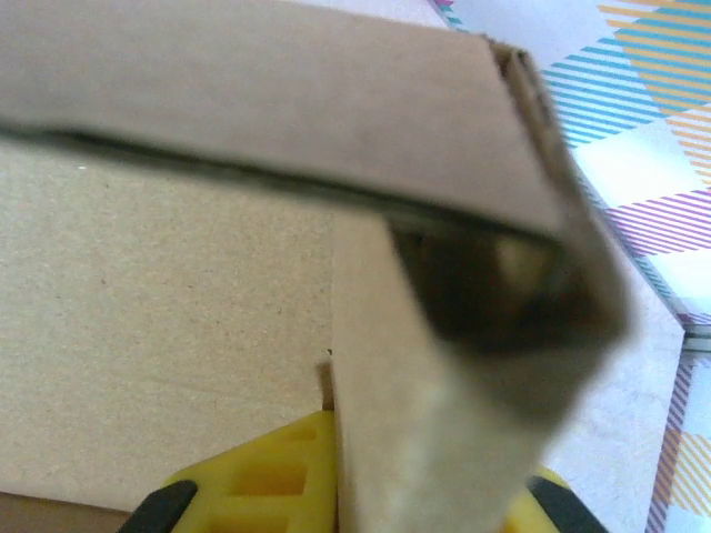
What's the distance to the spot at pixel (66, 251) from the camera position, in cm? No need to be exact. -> roughly 19 centimetres
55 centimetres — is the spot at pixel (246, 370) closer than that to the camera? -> yes
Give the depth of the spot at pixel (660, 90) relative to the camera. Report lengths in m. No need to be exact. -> roughly 0.33 metres
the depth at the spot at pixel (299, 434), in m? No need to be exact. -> roughly 0.08 metres
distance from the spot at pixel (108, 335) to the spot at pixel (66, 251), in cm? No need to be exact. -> roughly 4 centimetres
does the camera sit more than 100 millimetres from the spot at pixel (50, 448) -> yes
